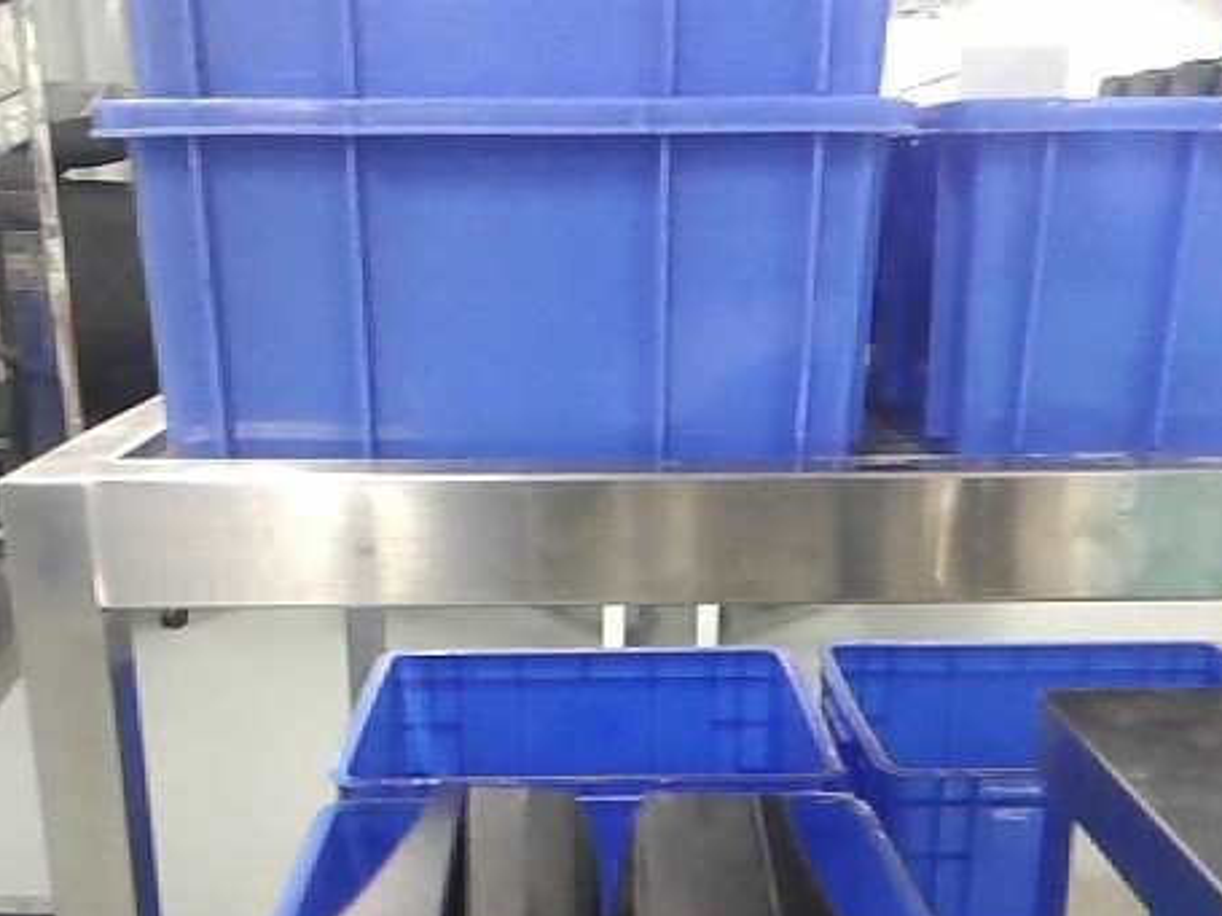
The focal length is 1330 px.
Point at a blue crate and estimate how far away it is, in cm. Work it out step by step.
Pixel: (474, 280)
Edges: (149, 282), (871, 282)
Apparent size = 871 - 149 = 722 px
True size ≈ 32.5 cm
Distance = focal length * true size / apparent size = 1330 * 32.5 / 722 = 59.9 cm
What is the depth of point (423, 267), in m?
0.599
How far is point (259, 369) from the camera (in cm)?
61.5
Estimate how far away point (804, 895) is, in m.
0.101
